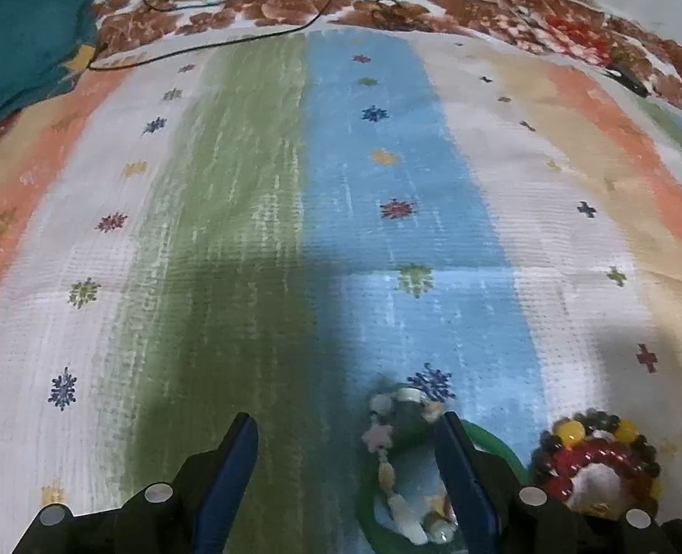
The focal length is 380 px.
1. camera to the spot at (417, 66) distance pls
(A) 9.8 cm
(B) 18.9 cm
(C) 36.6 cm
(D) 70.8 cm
C
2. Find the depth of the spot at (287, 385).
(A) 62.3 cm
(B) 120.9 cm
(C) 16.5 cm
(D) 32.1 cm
C
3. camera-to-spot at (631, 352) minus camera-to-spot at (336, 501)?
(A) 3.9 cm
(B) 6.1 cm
A
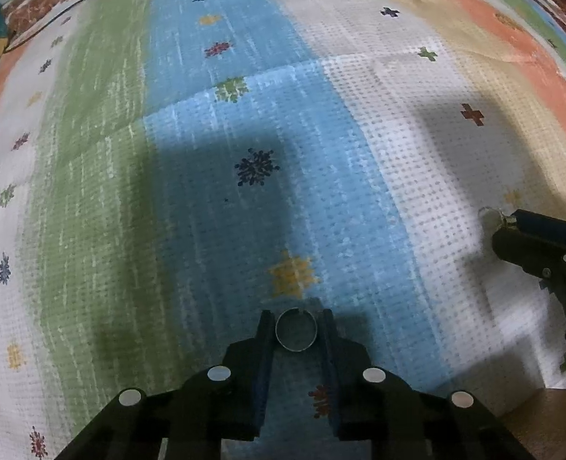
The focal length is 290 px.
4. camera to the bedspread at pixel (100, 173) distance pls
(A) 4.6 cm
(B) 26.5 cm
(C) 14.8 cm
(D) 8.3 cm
C
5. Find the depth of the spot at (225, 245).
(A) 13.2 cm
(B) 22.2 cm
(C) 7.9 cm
A
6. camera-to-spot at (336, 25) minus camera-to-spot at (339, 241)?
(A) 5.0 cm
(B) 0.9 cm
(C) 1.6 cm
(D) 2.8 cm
A
